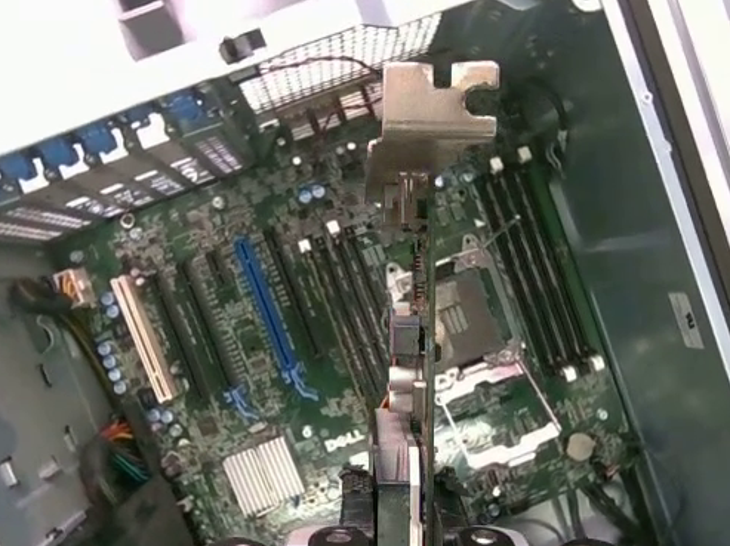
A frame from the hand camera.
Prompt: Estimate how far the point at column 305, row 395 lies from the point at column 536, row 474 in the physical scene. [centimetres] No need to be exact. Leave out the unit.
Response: 17

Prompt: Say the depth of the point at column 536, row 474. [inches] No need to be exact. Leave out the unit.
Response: 16

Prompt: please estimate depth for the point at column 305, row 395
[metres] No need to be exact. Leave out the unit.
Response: 0.39

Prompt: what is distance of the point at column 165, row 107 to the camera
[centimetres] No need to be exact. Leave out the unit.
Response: 28

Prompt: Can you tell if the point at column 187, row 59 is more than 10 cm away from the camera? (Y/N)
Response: Y

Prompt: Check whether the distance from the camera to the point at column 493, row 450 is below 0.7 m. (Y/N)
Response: Y

